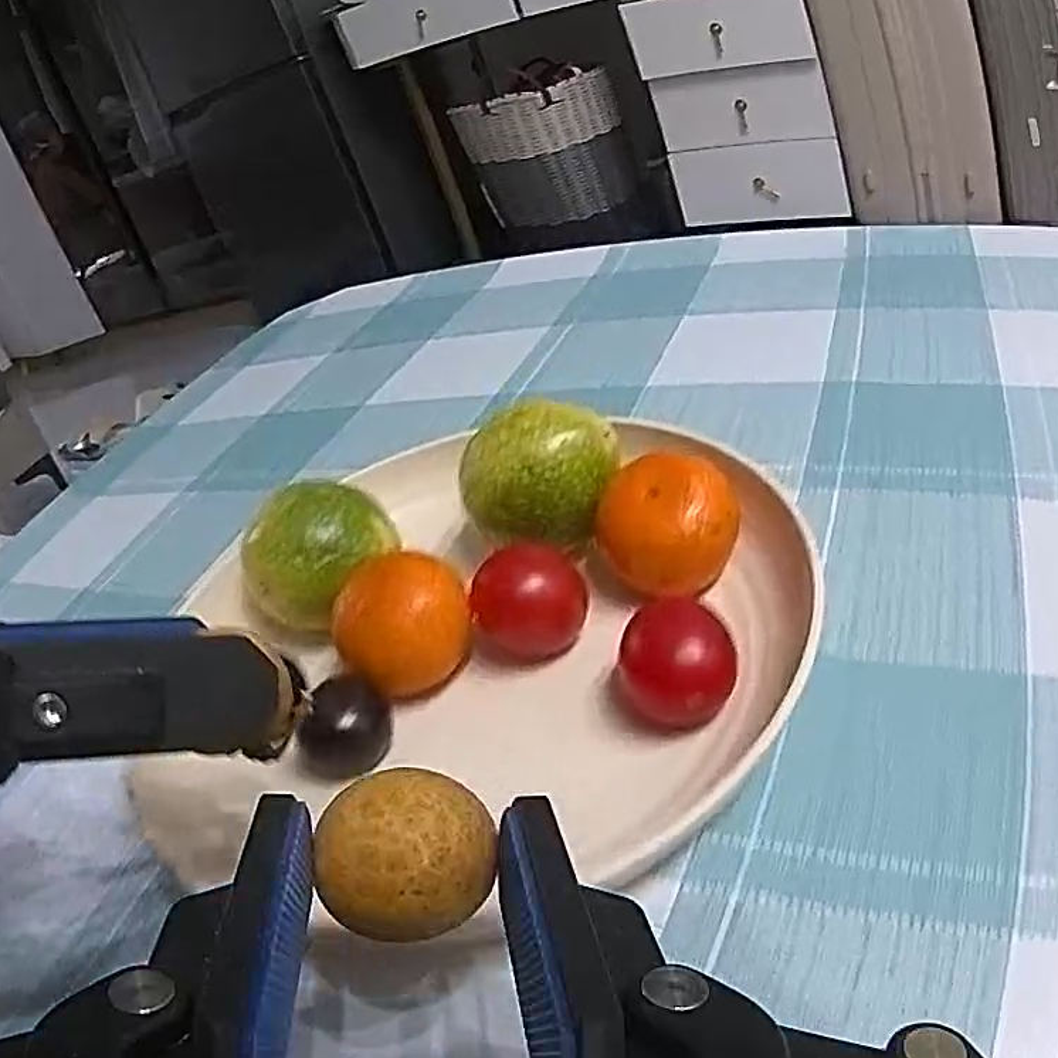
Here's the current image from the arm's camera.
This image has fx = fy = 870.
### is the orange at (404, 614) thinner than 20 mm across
No

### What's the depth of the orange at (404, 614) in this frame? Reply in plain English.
The orange at (404, 614) appears at a camera distance of 230 mm.

